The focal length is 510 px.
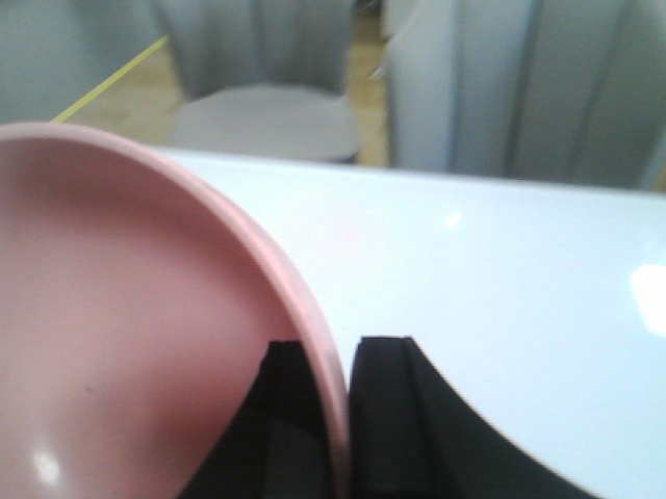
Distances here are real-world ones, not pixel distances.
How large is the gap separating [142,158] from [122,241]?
0.04 metres

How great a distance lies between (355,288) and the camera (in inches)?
17.84

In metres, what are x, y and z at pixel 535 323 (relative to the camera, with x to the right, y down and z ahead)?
(0.168, 0.071, 0.423)

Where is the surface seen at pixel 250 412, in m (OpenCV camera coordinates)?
(-0.013, 0.029, 0.085)

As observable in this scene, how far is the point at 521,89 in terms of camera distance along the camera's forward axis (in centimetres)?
89.8

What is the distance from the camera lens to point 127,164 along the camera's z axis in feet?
0.37

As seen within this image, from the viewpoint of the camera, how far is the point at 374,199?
1.835 ft

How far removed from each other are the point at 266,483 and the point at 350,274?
398 millimetres

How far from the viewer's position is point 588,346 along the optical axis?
404mm

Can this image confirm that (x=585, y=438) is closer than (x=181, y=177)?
No

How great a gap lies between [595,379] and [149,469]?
0.34m

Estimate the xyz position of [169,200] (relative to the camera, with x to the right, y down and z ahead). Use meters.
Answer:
(-0.037, -0.009, 0.119)

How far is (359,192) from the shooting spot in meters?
0.57

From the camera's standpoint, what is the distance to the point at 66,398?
0.14m

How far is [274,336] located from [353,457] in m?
0.05

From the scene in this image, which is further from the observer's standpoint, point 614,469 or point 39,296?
point 614,469

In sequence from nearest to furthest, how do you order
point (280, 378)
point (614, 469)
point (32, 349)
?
point (280, 378) < point (32, 349) < point (614, 469)

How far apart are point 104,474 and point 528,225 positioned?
470mm

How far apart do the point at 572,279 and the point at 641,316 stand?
60 millimetres

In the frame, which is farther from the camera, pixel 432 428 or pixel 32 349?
pixel 32 349

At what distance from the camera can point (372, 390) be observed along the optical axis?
9.2 cm

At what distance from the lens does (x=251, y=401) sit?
0.09 m

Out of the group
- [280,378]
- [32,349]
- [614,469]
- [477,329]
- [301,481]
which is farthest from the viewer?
[477,329]
